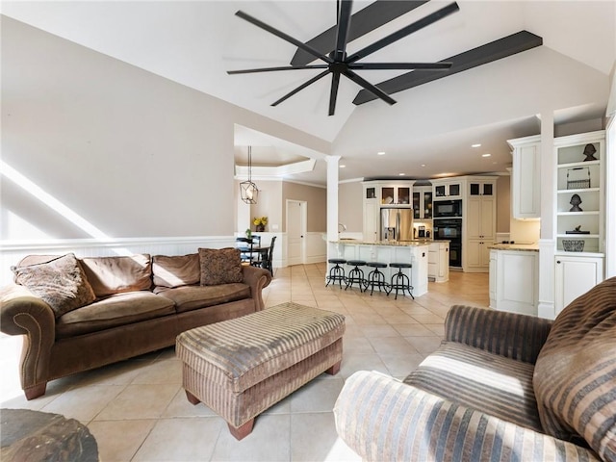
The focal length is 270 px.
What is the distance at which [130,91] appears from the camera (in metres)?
3.20

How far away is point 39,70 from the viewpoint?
2633 millimetres

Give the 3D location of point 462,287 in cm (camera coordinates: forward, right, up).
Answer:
(554, 321, -117)

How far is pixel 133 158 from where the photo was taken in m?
3.24

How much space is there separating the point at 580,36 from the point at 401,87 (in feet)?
6.84

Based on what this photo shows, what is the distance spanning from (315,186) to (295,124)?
13.8 ft

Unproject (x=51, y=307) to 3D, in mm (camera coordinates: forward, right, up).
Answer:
(2059, -1982, -591)

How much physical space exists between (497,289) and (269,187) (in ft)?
20.1

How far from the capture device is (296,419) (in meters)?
1.70

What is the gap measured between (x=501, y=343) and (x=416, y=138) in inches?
153

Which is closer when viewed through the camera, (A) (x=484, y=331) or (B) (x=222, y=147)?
(A) (x=484, y=331)

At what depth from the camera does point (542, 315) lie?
11.1 ft

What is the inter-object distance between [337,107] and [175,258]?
12.8ft

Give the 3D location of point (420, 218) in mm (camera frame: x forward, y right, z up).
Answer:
(8227, 3463, 401)

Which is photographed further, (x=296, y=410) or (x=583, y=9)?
(x=583, y=9)

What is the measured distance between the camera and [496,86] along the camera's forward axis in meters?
3.84

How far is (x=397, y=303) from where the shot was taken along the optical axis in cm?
435

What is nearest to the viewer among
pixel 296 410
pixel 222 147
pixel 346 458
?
pixel 346 458

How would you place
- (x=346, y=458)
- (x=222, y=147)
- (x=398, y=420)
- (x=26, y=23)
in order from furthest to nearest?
1. (x=222, y=147)
2. (x=26, y=23)
3. (x=346, y=458)
4. (x=398, y=420)

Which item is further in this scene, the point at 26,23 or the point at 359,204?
the point at 359,204

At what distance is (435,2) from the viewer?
2.98m

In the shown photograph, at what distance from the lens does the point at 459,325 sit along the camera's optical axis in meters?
1.74

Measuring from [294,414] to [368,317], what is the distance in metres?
2.13
